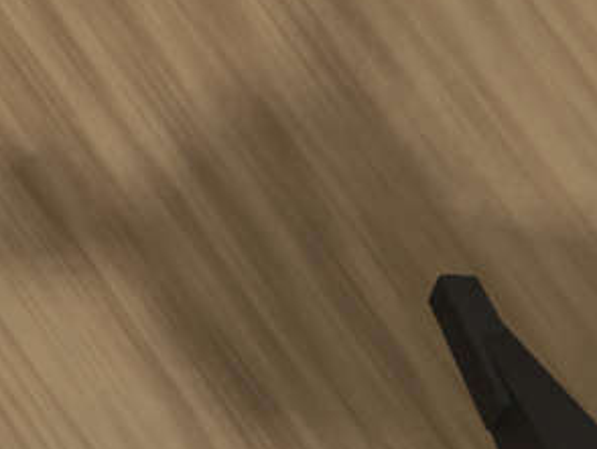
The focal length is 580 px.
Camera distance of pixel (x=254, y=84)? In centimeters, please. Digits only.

16.3

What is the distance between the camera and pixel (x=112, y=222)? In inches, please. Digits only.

6.6

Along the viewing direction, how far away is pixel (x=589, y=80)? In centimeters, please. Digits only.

16.7

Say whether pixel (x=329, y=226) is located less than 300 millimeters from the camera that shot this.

Yes

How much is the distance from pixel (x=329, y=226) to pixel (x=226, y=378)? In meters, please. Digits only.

0.055

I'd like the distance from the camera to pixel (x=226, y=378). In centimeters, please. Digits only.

17.7

